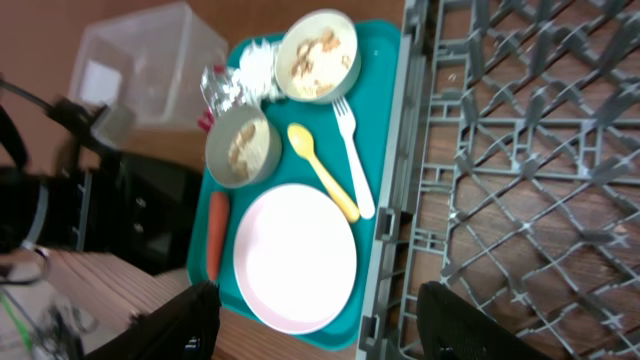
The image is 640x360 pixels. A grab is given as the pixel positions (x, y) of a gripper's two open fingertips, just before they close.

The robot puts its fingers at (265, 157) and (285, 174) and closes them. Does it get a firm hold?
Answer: Yes

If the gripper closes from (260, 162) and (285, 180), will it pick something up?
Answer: Yes

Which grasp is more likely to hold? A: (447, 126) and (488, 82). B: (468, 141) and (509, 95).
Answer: A

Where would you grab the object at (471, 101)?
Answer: [[457, 94], [485, 118]]

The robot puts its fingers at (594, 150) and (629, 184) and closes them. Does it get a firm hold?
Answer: Yes

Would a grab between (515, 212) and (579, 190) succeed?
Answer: No

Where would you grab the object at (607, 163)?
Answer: [[593, 183], [635, 147]]

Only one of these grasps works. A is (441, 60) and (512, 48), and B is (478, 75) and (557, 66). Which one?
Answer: A

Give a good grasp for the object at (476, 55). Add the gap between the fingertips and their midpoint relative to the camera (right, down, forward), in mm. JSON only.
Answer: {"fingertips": [[462, 72], [490, 31]], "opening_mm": 43, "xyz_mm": [148, -117, 299]}

